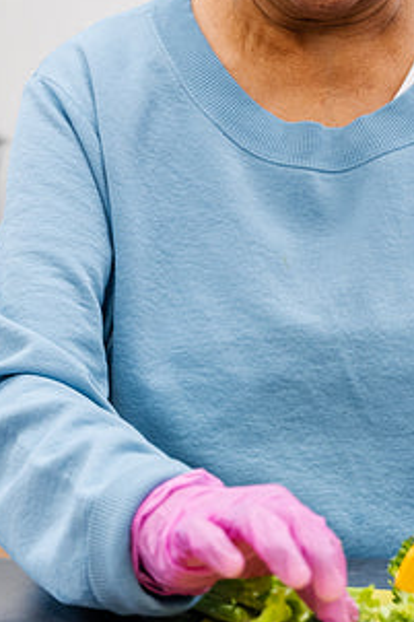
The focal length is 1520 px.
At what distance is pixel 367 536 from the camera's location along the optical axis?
1.19 metres

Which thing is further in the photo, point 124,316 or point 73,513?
point 124,316

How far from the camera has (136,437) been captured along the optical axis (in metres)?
1.03

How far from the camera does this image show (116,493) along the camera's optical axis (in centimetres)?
97

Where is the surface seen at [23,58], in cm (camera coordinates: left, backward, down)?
(32, -261, -43)

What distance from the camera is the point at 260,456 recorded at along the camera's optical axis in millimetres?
1191

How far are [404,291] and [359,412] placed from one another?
0.33ft

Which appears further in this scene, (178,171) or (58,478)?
(178,171)

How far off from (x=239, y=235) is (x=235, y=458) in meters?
0.17

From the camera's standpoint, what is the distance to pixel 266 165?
48.1 inches

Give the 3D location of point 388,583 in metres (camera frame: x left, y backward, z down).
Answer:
(-0.13, -1.08, 0.19)

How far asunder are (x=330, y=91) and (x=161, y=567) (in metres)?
0.49

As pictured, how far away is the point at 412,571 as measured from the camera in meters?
0.97

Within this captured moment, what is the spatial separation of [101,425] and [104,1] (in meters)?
1.68

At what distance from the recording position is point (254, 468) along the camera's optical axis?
1.19m

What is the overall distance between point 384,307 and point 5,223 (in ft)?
0.98

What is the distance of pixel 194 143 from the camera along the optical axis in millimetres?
1235

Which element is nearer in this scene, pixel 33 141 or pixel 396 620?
pixel 396 620

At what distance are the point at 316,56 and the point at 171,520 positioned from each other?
0.49 m

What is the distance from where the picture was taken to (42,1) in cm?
260

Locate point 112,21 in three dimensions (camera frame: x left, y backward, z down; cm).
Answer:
(8, -130, -25)
